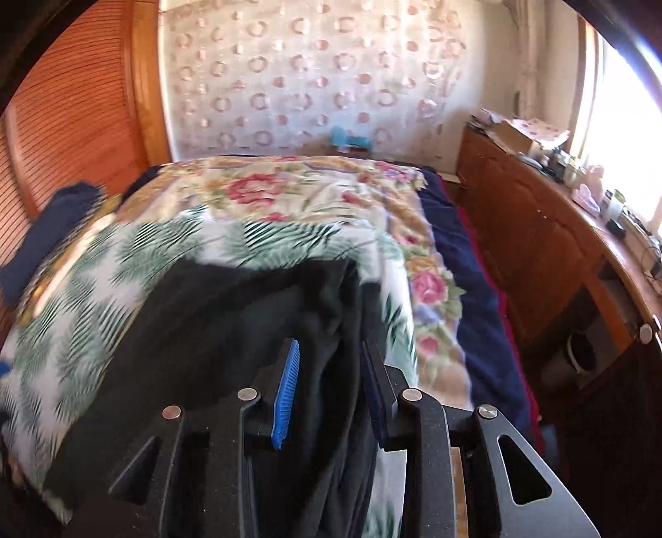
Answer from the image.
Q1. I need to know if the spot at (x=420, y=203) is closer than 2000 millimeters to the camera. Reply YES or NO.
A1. YES

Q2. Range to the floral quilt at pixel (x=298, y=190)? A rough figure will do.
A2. 939 millimeters

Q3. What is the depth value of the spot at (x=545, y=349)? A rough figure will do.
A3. 853 millimeters

